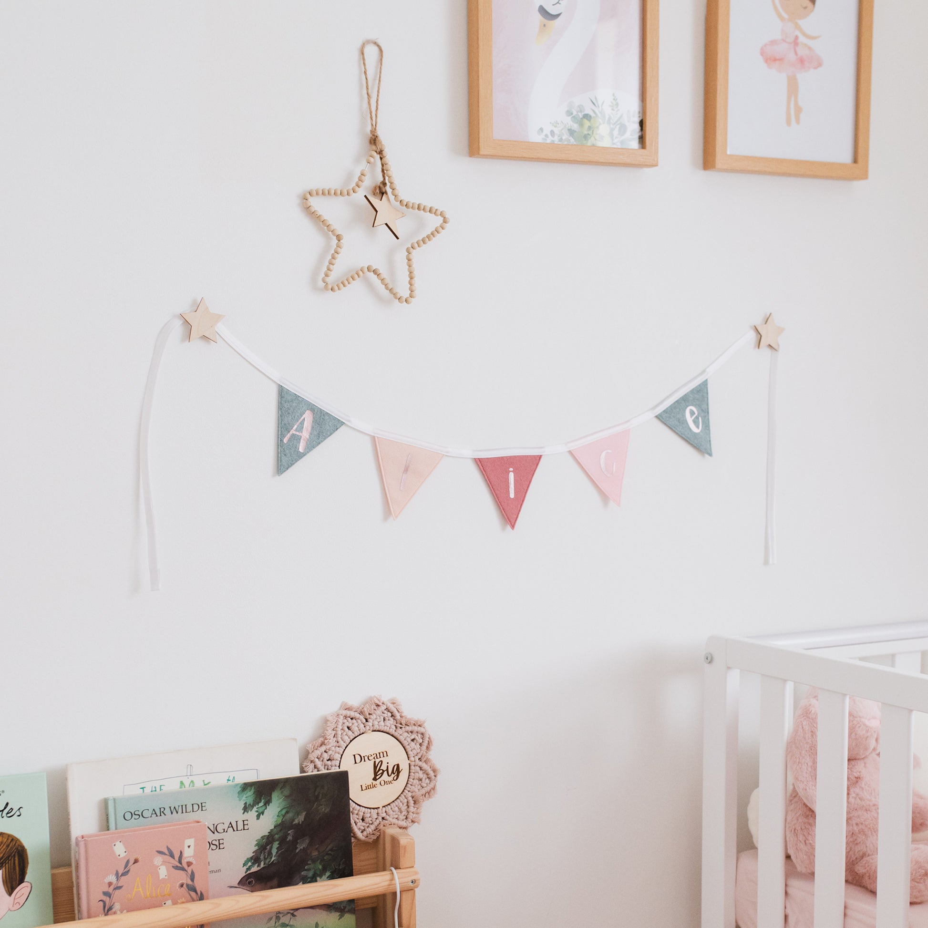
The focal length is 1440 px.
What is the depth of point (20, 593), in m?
1.660
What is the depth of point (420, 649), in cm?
183.2
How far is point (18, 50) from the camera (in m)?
1.649
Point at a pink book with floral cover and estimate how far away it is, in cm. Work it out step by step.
Pixel: (142, 868)
Edge pixels: (77, 881), (206, 856)
Apparent size = √((206 − 77)² + (881 − 856)²) = 131 px
Physical size ≈ 14.7 cm
Distance = focal length × physical size / apparent size = 1440 × 14.7 / 131 = 161.6 cm
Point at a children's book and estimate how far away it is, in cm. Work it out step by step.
Pixel: (167, 777)
Edge pixels: (69, 802), (295, 746)
Apparent size = √((295 − 69)² + (802 − 746)²) = 233 px
Physical size ≈ 27.2 cm
Distance = focal length × physical size / apparent size = 1440 × 27.2 / 233 = 168.1 cm
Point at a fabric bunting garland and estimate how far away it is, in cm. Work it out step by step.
Pixel: (427, 457)
Edge pixels: (139, 443), (770, 443)
Apparent size = 770 − 139 = 631 px
Physical size ≈ 80.8 cm
Distance = focal length × physical size / apparent size = 1440 × 80.8 / 631 = 184.4 cm
